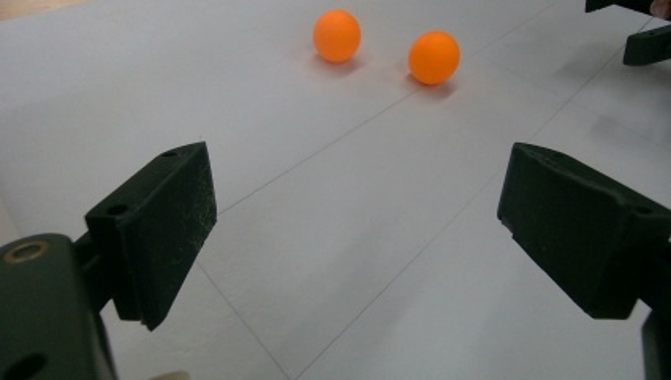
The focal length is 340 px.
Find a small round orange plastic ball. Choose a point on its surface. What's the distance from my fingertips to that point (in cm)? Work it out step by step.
Where the fingertips would meet: pixel (350, 175), depth ≈ 10.8 cm
Small round orange plastic ball: pixel (336, 34), depth ≈ 26.9 cm
Ahead = object depth − fingertip depth = 26.9 − 10.8 = 16.1 cm
Right of the fingertips ≈ -0.4 cm
Down from the fingertips ≈ -11.8 cm
Distance = √(ahead² + right² + down²) = √(16.1² + (-0.4)² + (-11.8)²) = 20.0 cm
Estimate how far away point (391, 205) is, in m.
0.205
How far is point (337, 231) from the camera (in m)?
0.191
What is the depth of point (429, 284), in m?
0.176
